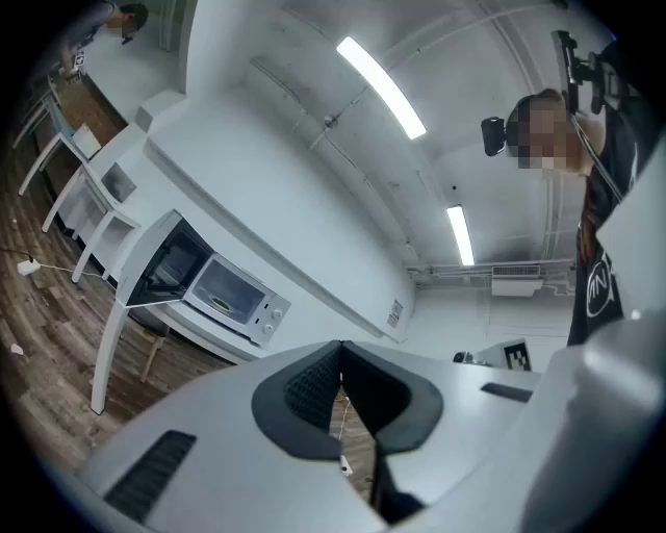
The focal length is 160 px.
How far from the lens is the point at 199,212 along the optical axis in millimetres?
1401

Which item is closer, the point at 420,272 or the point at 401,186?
the point at 401,186

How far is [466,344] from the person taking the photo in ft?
7.355

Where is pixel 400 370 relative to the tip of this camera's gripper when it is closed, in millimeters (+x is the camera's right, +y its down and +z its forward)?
(24, -3, -45)

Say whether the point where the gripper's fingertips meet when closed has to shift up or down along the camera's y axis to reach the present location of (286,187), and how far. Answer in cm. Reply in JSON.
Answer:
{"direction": "up", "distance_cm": 107.7}

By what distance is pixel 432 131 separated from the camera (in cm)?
144.1

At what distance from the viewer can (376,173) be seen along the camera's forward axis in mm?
2243

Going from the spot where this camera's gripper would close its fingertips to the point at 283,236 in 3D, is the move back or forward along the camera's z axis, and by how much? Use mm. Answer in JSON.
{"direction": "forward", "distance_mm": 1755}

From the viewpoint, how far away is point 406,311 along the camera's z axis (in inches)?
133.16

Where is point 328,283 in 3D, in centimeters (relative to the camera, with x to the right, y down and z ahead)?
(-9.4, 25.6, 220.5)

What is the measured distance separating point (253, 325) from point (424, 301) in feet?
12.499

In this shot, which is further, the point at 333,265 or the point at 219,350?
the point at 333,265

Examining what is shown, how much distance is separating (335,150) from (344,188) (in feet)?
2.081

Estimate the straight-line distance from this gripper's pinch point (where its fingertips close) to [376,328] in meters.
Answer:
3.022

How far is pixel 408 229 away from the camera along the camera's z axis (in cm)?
276.9

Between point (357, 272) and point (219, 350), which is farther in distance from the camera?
point (357, 272)

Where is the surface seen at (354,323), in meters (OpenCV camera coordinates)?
(0.331, 0.983, 2.572)

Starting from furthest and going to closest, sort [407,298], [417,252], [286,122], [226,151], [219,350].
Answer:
[407,298] > [417,252] > [286,122] > [226,151] > [219,350]

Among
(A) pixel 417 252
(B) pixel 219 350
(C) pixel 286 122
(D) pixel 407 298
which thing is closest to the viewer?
(B) pixel 219 350

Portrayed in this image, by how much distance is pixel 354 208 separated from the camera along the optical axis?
2569mm

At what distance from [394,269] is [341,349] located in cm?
330.7

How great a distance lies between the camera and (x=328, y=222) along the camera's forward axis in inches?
88.30

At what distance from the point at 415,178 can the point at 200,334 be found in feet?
9.108

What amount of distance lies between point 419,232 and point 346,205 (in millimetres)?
1504

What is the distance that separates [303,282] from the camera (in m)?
2.088

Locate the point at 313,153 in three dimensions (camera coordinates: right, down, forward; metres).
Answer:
(-0.331, -1.759, 2.143)

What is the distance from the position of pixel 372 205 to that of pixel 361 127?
124.7 centimetres
